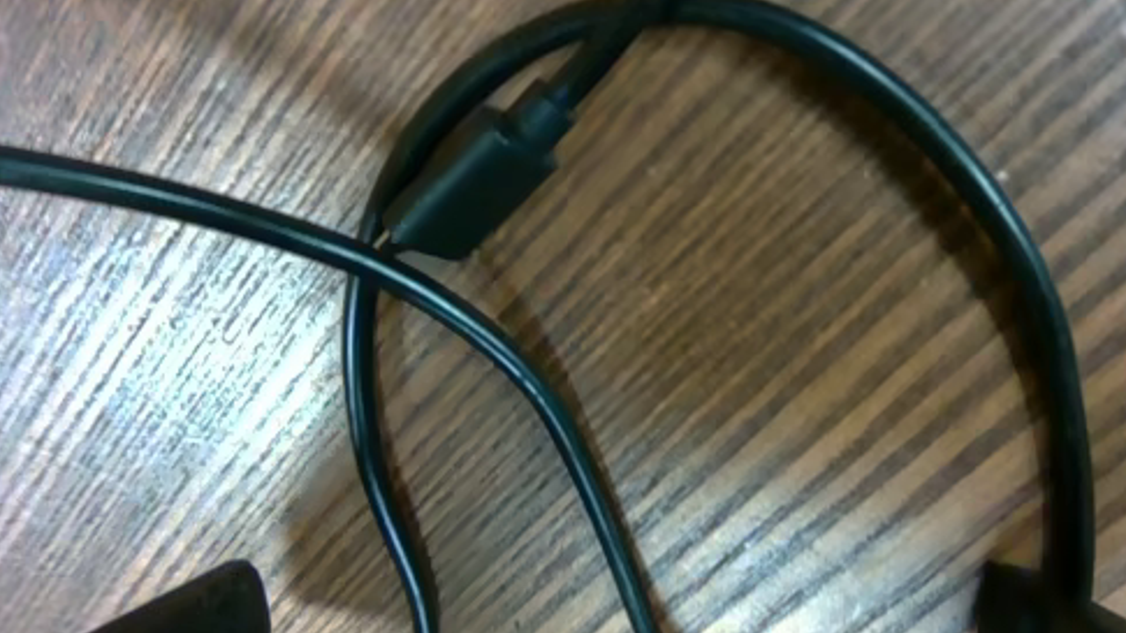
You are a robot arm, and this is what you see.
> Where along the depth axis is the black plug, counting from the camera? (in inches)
3.0 inches
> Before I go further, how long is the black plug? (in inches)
0.9 inches
